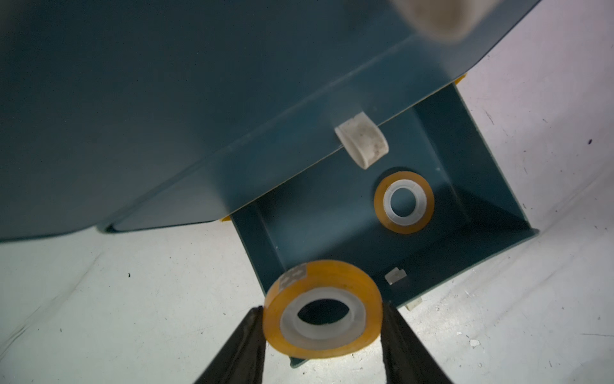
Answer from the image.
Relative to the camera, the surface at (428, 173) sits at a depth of 20.2cm.
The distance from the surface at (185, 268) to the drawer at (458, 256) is 24.2cm.
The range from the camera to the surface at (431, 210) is 19.9cm.
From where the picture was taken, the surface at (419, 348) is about 6.9cm away.
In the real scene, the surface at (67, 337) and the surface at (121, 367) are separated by 6.1cm, point to point.
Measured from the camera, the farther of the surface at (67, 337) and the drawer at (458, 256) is the surface at (67, 337).
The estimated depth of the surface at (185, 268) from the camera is 20.9cm.
